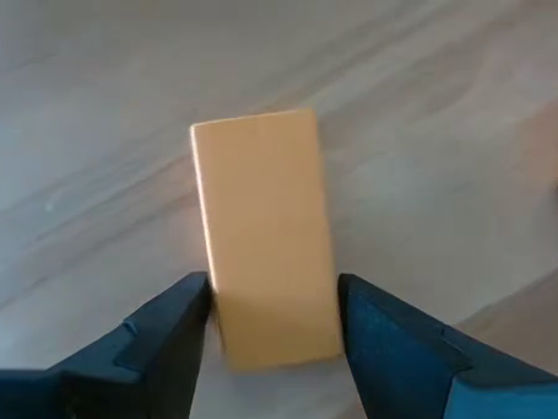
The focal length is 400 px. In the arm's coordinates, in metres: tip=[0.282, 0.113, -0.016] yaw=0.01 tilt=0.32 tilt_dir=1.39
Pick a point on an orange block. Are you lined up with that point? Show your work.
Orange block: at (265, 234)
Going straight down, the gripper lands at: (277, 294)
Offset right in the picture ≈ -0.005 m
Offset up in the picture ≈ 0.018 m
Picture right, in the arm's axes = (cos(yaw), sin(yaw)) = (cos(0.01), sin(0.01)) = (1.000, 0.010)
Picture up, in the arm's axes = (-sin(yaw), cos(yaw)) = (-0.010, 1.000)
Move = offset right × picture right + offset up × picture up = -0.005 × (1.000, 0.010) + 0.018 × (-0.010, 1.000) = (-0.005, 0.018) m
Goal = tip + move = (0.282, 0.113) + (-0.005, 0.018) = (0.277, 0.131) m
Distance to move = √((-0.005)² + 0.018²) = 0.019 m
Lined up (within 0.02 m)? 0.019 < 0.02, so yes
